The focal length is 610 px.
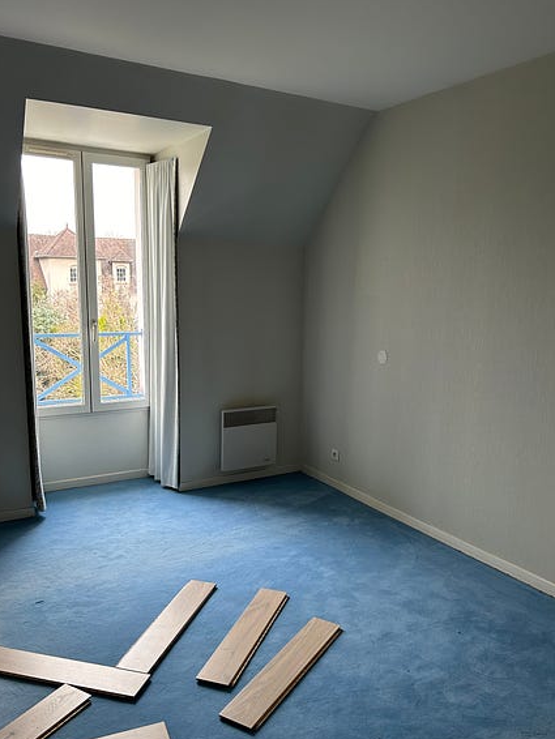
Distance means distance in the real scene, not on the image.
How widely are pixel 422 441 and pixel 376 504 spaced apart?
2.20 feet

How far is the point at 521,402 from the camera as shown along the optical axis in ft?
10.5

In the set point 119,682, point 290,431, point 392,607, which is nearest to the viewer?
point 119,682

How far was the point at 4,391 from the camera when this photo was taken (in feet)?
12.8

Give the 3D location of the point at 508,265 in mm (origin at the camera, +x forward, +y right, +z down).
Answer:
(3230, 1217, -546)

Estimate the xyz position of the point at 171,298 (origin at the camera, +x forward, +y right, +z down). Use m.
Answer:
(4.36, -0.75, -0.50)

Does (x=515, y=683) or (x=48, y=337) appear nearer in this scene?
(x=515, y=683)

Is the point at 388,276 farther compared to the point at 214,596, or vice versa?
the point at 388,276

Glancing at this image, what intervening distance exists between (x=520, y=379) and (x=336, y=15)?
1.93 meters

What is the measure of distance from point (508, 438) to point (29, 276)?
304 centimetres

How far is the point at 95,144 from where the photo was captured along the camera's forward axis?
14.2ft

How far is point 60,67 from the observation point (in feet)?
10.2

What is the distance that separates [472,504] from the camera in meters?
3.52

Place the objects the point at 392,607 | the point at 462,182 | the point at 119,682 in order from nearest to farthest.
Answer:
the point at 119,682 → the point at 392,607 → the point at 462,182

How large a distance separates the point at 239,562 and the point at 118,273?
2.40 metres

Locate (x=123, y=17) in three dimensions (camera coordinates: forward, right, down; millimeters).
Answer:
(2604, -643, -1469)

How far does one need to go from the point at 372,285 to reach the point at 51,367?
2407mm

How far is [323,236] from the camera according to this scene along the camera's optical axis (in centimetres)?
466

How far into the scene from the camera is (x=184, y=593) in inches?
120

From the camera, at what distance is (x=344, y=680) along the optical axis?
242 centimetres

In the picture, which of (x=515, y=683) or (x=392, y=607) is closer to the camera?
(x=515, y=683)

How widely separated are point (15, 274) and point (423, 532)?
303cm

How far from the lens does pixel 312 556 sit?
11.5ft
